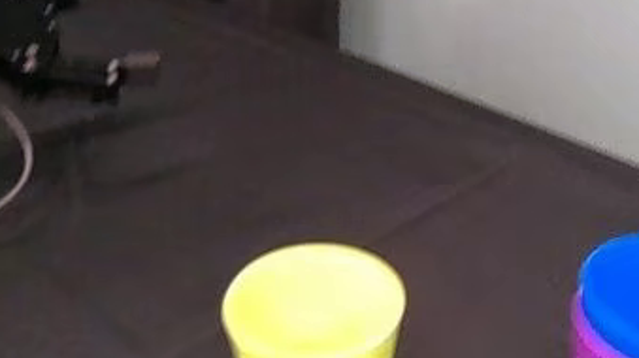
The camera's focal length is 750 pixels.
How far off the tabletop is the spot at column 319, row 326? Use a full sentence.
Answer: Measured up from the tabletop, the spot at column 319, row 326 is at 5.1 centimetres.
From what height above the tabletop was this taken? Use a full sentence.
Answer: The lens's height over the tabletop is 25.4 centimetres.
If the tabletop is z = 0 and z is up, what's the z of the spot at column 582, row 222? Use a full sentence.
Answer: Relative to the tabletop, the height of the spot at column 582, row 222 is 0.0 centimetres.
